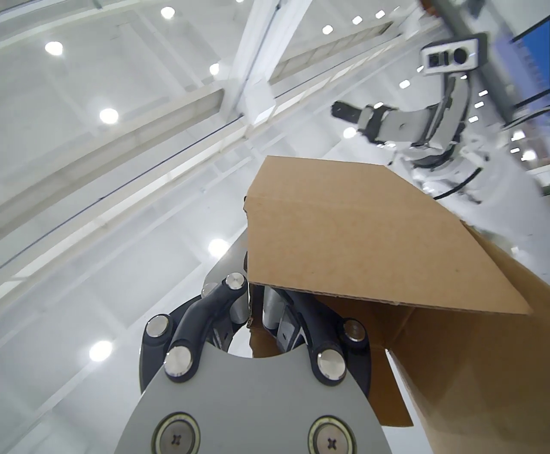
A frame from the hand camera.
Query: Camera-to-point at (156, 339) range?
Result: approx. 69mm
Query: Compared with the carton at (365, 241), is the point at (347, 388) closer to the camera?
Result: yes
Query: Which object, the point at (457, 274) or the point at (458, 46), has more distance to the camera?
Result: the point at (458, 46)
